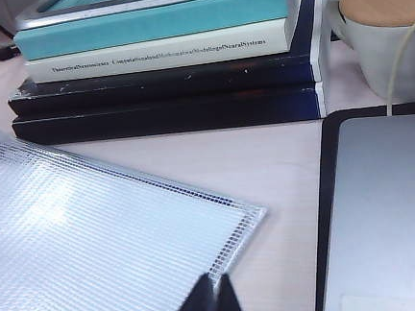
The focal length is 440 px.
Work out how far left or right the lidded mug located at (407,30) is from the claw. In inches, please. right: 4 in
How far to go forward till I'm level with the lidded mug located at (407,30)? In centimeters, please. 22 cm
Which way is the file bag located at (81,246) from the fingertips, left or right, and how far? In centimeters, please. left: 11 cm
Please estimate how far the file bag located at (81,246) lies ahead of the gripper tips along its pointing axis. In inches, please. 5 in
